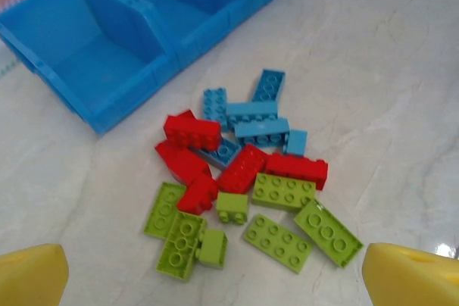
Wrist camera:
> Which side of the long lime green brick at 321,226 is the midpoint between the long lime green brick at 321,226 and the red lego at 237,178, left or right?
left
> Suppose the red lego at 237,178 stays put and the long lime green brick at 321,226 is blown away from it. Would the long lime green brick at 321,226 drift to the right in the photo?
yes
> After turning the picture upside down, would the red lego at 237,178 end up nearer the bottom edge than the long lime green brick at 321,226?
yes
